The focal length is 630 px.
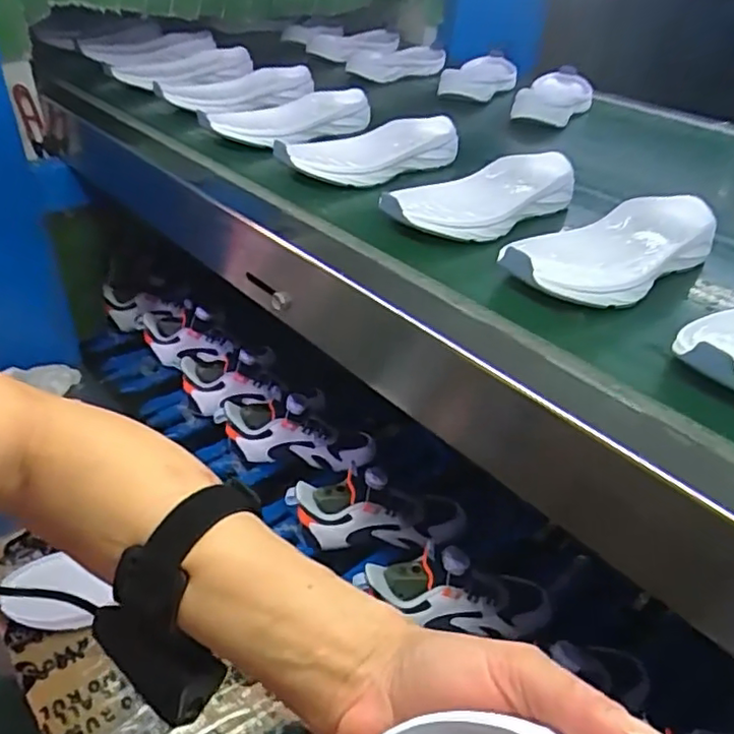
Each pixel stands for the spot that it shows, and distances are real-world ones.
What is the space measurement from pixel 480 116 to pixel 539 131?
0.125m

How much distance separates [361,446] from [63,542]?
558mm

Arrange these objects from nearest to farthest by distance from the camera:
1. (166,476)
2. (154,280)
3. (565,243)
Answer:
(166,476) < (565,243) < (154,280)

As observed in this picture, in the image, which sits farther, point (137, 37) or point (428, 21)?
point (428, 21)

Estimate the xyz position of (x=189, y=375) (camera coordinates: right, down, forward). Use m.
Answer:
(-0.255, 0.012, 0.903)

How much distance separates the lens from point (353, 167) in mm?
601

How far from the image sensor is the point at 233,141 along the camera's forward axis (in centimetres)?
67.6

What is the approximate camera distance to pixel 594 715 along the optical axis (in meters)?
0.188

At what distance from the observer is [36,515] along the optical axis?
0.317m

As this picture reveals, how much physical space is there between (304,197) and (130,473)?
1.171ft

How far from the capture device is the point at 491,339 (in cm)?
40.1

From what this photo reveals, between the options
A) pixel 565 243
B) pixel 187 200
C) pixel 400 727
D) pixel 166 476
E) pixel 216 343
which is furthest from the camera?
pixel 216 343

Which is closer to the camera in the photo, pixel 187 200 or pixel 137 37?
pixel 187 200

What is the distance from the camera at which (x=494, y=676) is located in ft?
0.716

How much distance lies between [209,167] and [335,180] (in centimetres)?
13.4

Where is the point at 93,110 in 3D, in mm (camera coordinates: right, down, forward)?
(-334, -313, 766)

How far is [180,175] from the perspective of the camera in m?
0.615

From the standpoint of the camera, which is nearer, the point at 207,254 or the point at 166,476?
the point at 166,476

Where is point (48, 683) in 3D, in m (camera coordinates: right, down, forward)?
(-0.294, 0.293, 0.581)

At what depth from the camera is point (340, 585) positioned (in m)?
0.286

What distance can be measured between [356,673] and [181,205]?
18.88 inches

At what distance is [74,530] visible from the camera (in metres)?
0.310
